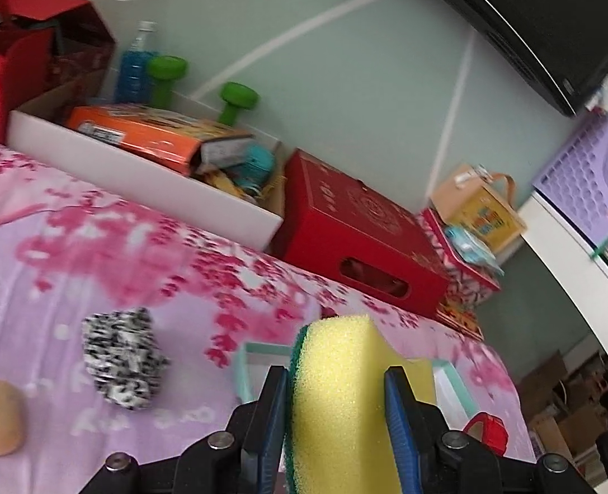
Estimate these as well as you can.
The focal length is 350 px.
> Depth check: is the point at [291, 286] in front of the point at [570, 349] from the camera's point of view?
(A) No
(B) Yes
(B) Yes
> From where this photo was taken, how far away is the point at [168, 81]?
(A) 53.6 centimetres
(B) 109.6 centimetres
(A) 53.6 centimetres
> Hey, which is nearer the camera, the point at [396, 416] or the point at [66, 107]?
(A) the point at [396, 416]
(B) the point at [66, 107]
(A) the point at [396, 416]
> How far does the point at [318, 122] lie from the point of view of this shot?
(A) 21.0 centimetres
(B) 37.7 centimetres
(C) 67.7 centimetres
(C) 67.7 centimetres
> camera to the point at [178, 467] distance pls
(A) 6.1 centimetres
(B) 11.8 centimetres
(A) 6.1 centimetres
